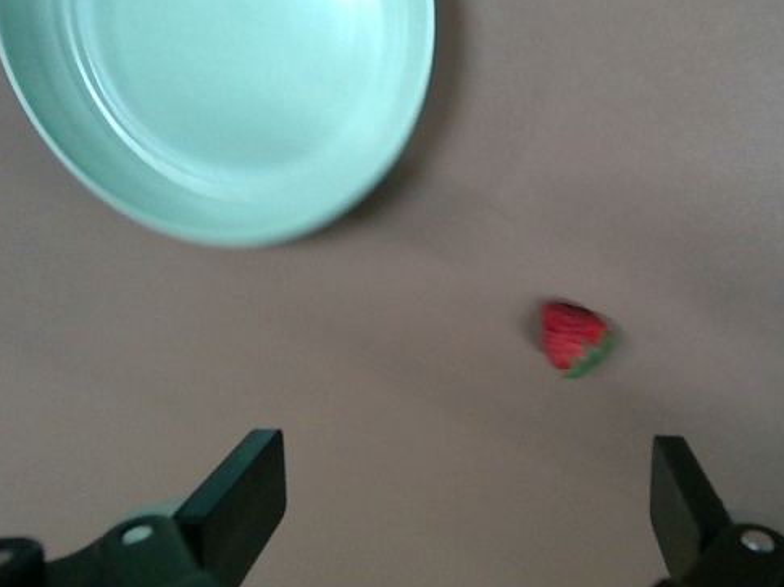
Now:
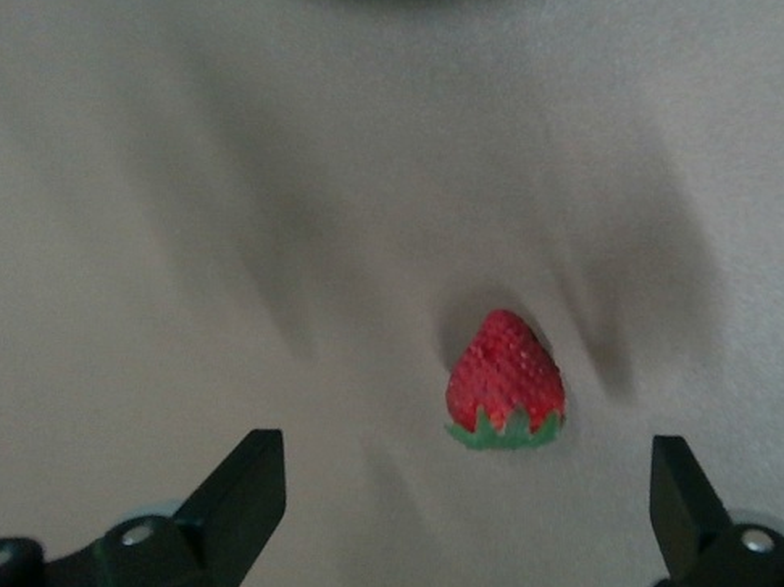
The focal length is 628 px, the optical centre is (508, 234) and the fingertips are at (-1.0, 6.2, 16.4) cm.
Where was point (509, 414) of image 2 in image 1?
[581, 348]
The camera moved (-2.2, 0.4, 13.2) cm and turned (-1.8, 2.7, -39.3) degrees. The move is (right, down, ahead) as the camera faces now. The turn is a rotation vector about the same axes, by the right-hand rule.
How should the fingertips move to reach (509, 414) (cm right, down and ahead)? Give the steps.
In image 1: (581, 348)
Lens distortion: small
Corrected for the turn = (581, 348) rotated by (1.8, -2.7, 39.3) degrees = (472, 340)
Parallax in y = 340 - 414 = -74 px
Pixels from centre = 340 - 234 = 106 px
Depth = (focal length * move down - pixels from centre * move ahead) / parallax = (628 * 0.4 - 106 * 13.2) / (-74) = (251.2 - 1399.2) / (-74) = -1148 / (-74) = 15.5 cm
Right of the camera = (x - centre x) * depth / focal length = (509 - 508) * 15.5 / 628 = 0.0 cm
Down from the camera = (y - centre y) * depth / focal length = (414 - 234) * 15.5 / 628 = 4.4 cm
Offset = (right, down, depth) - fingertips = (0.0, 4.4, 15.5) - (-1.0, 6.2, 16.4) = (1.0, -1.8, -0.9) cm
Between the fingers? no
